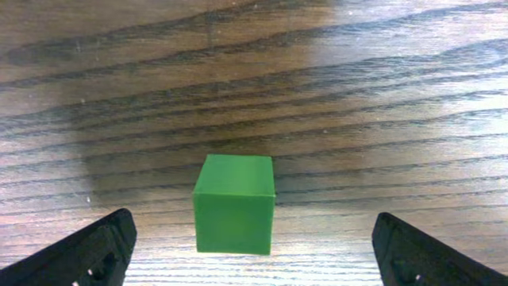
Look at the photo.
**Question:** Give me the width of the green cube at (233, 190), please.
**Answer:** 1.0 inches

